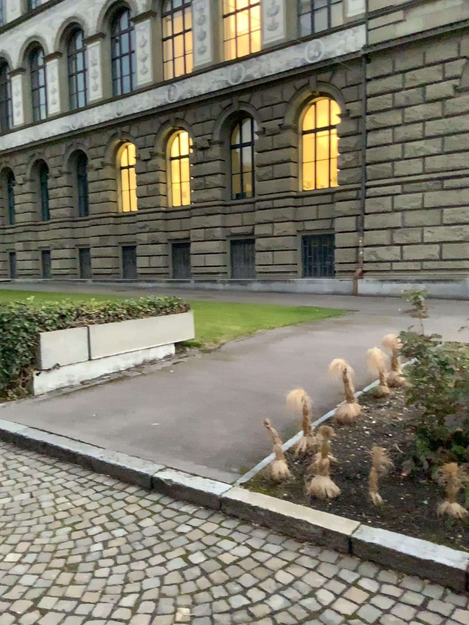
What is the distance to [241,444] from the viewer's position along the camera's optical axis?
400 centimetres

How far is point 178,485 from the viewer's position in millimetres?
3432

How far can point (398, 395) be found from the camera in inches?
170

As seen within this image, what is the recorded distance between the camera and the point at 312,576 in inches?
97.9

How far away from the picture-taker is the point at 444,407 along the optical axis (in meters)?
3.16

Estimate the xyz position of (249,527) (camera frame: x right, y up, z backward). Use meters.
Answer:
(0.09, -1.26, -2.94)

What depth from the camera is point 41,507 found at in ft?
10.8

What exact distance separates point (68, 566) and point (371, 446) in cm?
199

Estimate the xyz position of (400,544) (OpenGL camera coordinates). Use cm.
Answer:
(83, -118, -256)

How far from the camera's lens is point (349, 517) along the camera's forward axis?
2834mm

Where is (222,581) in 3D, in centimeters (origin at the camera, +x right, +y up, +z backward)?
(-5, -132, -248)

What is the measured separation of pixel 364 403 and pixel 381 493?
1.43 meters

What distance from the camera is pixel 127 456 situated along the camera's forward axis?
3822 mm

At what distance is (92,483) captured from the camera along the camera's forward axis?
362 centimetres

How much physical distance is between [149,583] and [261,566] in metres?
0.55
